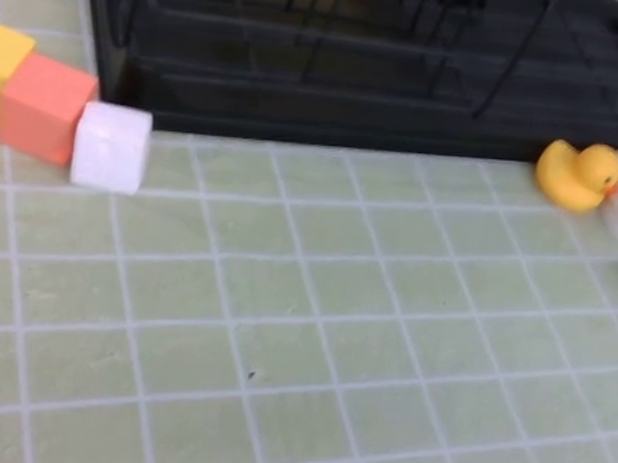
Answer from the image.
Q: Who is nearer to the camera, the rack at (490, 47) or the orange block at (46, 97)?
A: the orange block
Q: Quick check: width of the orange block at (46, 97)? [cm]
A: 4 cm
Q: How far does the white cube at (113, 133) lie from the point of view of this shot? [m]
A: 0.43 m
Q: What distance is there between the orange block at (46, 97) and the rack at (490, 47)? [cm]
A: 33 cm
